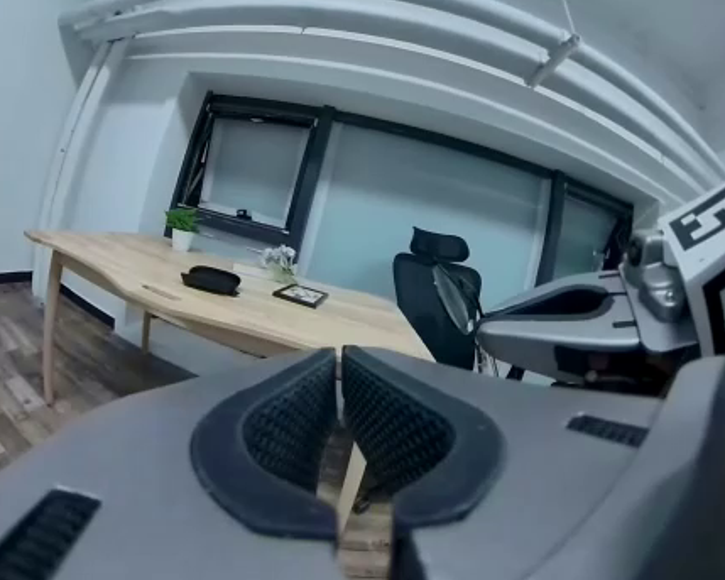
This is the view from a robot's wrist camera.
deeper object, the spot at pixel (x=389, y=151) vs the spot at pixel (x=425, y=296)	The spot at pixel (x=389, y=151)
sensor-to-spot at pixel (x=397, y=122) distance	139 cm
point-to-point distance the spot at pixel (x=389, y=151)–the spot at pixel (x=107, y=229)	195 cm
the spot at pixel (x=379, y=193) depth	153 cm
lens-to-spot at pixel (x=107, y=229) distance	116 cm
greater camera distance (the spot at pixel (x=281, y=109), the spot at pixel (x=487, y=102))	The spot at pixel (x=281, y=109)
